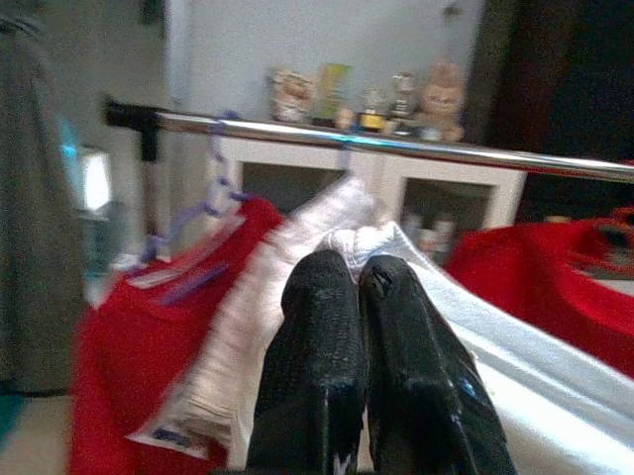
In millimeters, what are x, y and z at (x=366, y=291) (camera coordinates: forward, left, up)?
(83, -9, -11)

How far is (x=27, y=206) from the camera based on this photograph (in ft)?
3.108

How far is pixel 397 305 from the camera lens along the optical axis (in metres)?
0.072

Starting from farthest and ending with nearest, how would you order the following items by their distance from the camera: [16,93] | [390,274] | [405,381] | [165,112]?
[16,93] → [165,112] → [390,274] → [405,381]

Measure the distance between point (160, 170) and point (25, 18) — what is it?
2.620ft

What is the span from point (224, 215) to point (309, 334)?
40.2 centimetres

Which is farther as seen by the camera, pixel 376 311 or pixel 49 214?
pixel 49 214

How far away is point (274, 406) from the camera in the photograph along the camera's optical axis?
2.36 inches

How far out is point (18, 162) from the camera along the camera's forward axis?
0.914 m

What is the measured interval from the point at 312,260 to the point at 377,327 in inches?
0.87

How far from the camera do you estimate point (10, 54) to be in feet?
2.847

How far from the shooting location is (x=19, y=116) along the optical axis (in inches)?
35.18

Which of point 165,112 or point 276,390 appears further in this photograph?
point 165,112

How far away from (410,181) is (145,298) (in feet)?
2.233

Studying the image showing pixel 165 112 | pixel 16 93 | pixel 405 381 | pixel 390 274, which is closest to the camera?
pixel 405 381

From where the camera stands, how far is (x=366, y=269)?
0.088 meters

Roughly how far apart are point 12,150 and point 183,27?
0.487 m

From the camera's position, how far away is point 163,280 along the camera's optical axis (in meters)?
0.370

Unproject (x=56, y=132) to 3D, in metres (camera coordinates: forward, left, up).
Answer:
(0.930, 0.615, 0.248)

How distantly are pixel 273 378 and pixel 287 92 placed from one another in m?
1.043

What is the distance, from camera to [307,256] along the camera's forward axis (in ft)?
0.292

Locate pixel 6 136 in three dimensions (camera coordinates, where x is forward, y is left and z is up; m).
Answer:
(0.891, 0.702, 0.229)

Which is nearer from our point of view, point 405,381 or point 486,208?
point 405,381
